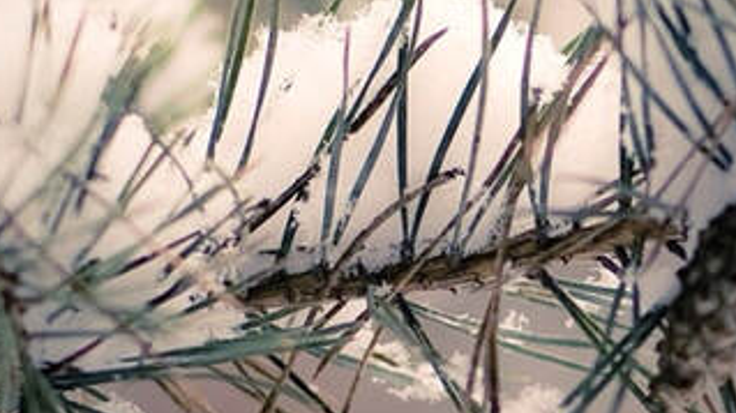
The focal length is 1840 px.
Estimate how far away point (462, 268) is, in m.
0.39
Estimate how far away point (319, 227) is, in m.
0.41
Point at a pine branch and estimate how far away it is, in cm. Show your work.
Pixel: (453, 266)
Edge pixels: (245, 303), (674, 229)
Size in the image = sqrt((674 - 245)^2 + (303 - 229)^2) = 435 px
Actual size ≈ 9.2 cm
Distance from the camera = focal length * actual size / size in the image = 1840 * 9.2 / 435 = 38.9 cm
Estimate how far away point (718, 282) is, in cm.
33.3
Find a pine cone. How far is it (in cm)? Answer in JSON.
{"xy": [730, 298], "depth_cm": 33.1}
